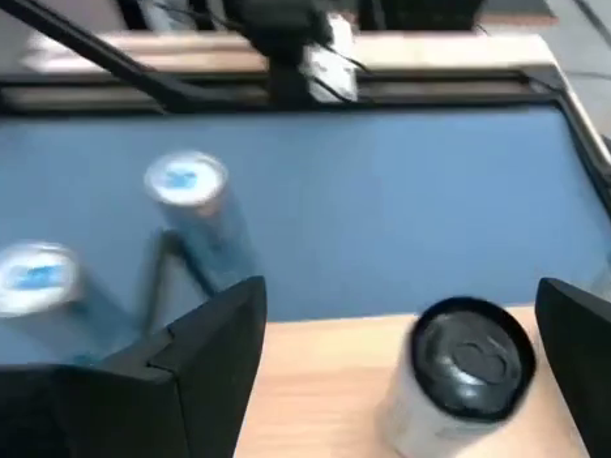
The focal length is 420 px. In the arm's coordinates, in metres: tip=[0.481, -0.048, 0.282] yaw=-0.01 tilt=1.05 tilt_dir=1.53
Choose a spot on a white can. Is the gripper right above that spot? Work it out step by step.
White can: at (31, 290)
Spot straight below the gripper: below the image
Gap right in the image ~ -0.206 m
Gap up in the image ~ 0.074 m
Image right, in the arm's axes = (cos(yaw), sin(yaw)) = (cos(-0.01), sin(-0.01)) = (1.000, -0.010)
Image up, in the arm's axes = (-sin(yaw), cos(yaw)) = (0.010, 1.000)
Move = gap right * image right + gap up * image up = -0.206 * (1.000, -0.010) + 0.074 * (0.010, 1.000) = (-0.205, 0.076) m
Target = tip + move = (0.481, -0.048) + (-0.205, 0.076) = (0.276, 0.028) m
Distance to move = sqrt((-0.205)**2 + 0.076**2) = 0.219 m
Lined up (within 0.02 m)? 0.219 >= 0.02, so no
